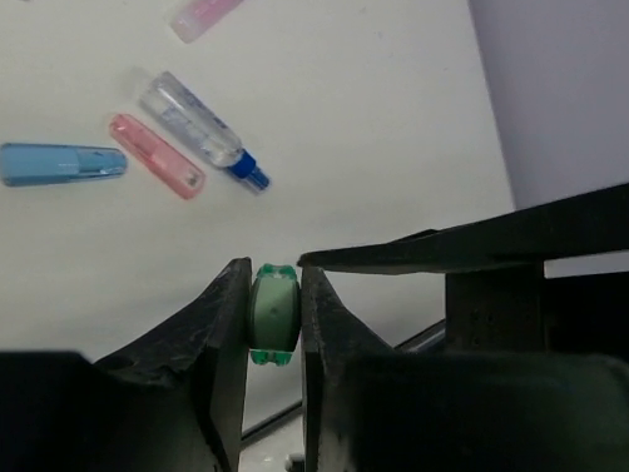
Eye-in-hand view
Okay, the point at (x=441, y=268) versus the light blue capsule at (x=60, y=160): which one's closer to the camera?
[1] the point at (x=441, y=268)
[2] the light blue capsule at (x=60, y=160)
[1]
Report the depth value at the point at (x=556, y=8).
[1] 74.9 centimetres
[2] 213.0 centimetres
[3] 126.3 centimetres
[1]
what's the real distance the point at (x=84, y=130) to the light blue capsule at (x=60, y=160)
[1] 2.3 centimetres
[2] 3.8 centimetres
[2]
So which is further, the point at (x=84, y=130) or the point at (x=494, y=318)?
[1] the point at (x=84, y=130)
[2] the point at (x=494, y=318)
[1]
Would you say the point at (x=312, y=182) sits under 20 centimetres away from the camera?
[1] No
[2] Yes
[1]
